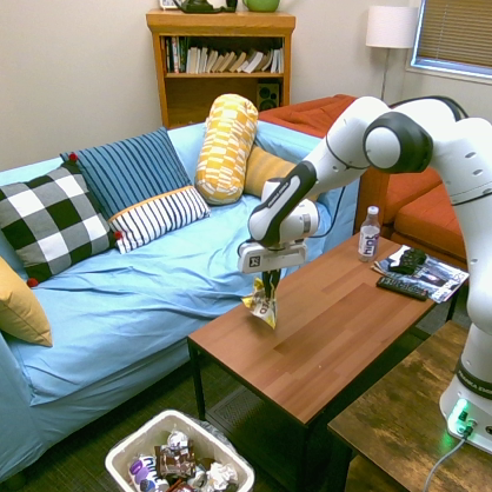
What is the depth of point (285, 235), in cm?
110.2
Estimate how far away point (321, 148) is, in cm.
96.1
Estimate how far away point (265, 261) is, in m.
1.274
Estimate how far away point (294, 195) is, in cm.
100.0
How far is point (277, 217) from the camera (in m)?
1.048
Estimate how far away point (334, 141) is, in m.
0.927
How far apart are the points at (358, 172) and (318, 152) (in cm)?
9.2
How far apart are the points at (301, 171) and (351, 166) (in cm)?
10.3
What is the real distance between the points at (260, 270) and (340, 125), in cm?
48.8
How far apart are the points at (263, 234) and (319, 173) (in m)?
0.205
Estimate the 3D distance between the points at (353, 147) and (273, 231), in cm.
27.0
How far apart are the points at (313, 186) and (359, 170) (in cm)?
9.9
